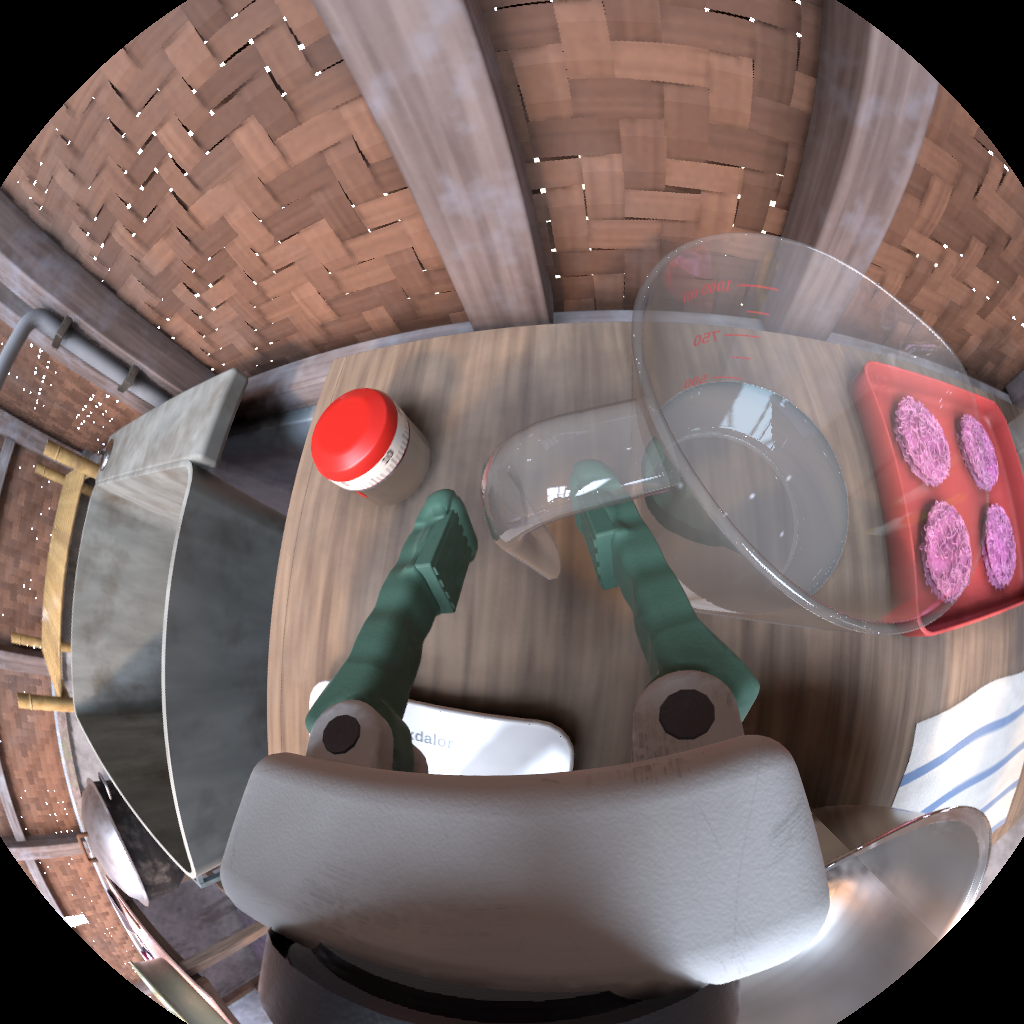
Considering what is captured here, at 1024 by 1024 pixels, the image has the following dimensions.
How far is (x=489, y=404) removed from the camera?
246 millimetres

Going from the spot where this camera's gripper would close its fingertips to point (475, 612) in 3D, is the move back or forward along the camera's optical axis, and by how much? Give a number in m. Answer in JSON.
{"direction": "forward", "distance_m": 0.071}

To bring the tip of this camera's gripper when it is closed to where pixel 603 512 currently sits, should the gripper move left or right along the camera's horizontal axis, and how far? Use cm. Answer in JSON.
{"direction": "right", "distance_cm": 2.3}

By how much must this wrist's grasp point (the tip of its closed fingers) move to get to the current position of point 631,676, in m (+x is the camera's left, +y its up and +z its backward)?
(-0.062, -0.090, -0.042)

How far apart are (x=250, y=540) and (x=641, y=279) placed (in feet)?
1.624

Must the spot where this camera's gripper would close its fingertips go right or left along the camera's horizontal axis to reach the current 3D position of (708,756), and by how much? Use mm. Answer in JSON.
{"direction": "right", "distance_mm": 21}

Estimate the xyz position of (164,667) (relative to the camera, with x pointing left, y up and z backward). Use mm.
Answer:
(322, -144, -206)

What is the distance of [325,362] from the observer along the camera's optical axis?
1.247ft

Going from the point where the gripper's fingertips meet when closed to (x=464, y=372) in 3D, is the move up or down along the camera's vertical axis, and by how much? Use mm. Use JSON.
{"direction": "up", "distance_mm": 104}

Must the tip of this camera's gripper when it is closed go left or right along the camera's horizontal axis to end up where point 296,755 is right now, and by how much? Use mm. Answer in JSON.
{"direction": "left", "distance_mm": 41}

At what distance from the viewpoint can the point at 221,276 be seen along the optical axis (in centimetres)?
25.7

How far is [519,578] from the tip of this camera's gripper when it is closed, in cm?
8.1

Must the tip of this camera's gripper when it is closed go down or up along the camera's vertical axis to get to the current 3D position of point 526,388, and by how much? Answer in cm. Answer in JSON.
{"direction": "up", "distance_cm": 8.5}

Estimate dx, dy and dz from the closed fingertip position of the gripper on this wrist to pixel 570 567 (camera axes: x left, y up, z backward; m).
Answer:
(-0.030, -0.032, -0.067)

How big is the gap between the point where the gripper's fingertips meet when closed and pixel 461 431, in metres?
0.127

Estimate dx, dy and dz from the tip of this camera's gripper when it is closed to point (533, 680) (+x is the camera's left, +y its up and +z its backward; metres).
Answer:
(-0.009, -0.094, -0.053)

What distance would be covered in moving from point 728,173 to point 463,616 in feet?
1.238

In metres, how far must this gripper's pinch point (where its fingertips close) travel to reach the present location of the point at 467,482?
0.103

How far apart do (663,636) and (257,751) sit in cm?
49.1

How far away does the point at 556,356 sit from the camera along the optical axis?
247 mm
